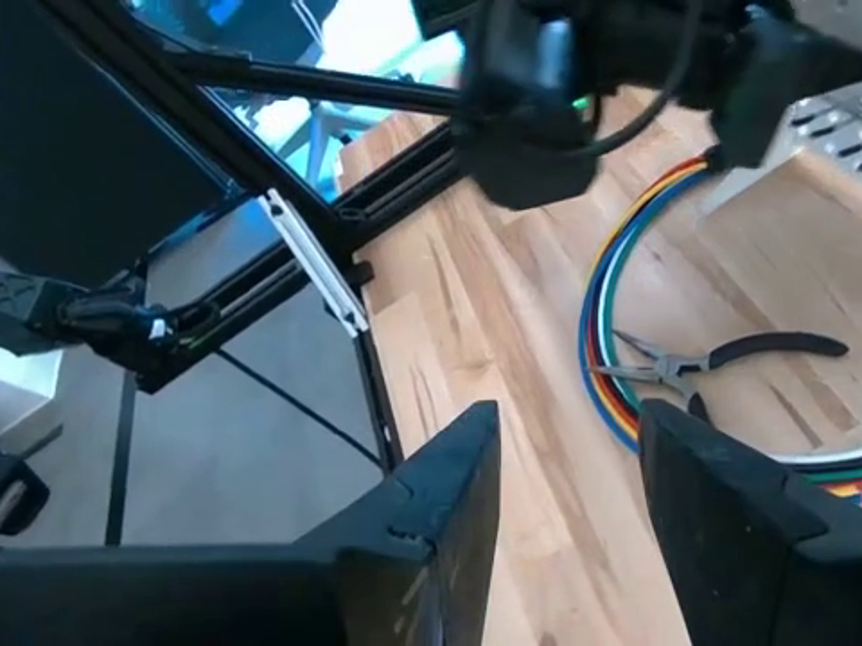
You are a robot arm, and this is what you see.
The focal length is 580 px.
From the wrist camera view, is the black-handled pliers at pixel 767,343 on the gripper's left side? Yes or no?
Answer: no
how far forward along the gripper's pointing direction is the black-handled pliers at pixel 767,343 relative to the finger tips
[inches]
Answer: 9.4 in
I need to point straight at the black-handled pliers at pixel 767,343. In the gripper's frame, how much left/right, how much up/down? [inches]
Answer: right 5.7 in / down 3.2 in
